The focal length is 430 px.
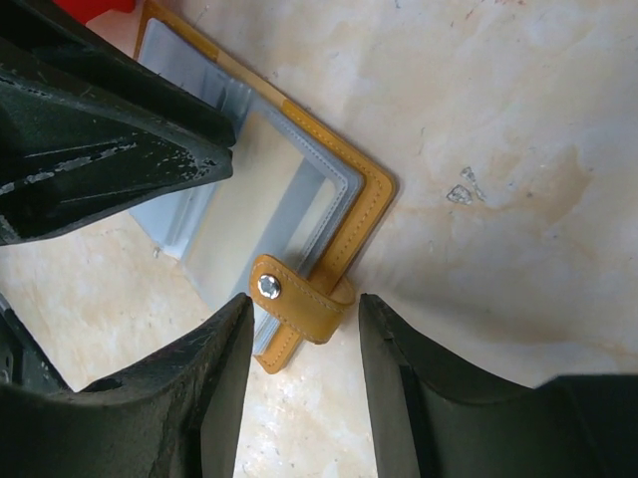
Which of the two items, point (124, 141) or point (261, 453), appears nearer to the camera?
point (124, 141)

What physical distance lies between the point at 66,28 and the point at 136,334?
0.179 meters

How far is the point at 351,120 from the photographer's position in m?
0.156

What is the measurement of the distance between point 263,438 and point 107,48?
17.9cm

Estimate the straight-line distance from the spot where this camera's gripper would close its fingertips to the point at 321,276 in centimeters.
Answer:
1.9

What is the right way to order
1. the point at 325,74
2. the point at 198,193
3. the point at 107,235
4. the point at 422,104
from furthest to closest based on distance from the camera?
the point at 107,235 → the point at 198,193 → the point at 325,74 → the point at 422,104

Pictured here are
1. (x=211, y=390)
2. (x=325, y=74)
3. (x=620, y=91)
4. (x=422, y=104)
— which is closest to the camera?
(x=211, y=390)

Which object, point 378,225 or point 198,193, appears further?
point 198,193

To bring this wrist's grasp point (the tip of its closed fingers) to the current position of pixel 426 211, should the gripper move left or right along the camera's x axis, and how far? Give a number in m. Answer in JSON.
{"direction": "right", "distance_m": 0.040}

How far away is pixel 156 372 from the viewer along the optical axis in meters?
0.080

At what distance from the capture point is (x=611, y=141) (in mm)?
111

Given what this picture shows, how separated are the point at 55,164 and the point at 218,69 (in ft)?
0.264

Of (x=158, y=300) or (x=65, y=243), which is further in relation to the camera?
(x=65, y=243)

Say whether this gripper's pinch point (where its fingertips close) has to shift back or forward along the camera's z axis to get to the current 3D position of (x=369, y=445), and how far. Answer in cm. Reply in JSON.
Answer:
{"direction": "forward", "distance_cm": 2.1}

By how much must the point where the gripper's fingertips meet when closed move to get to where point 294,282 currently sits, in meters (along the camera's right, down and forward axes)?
(-0.005, -0.006, 0.007)

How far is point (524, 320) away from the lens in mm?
129

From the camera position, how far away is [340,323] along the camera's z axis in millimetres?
159

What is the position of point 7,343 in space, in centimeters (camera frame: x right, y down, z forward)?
(-27.7, 9.3, 37.9)

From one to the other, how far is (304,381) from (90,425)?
0.149 meters

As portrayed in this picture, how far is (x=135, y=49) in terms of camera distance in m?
0.228

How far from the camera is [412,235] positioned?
147mm

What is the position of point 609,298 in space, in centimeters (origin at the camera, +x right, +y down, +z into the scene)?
(7.8, 1.6, 11.5)

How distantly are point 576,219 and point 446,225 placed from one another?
0.037m

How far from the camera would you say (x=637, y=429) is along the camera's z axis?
3.2 centimetres

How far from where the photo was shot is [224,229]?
192mm

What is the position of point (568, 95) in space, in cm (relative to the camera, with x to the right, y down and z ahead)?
(6.7, -3.9, 11.5)

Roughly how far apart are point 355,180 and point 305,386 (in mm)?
93
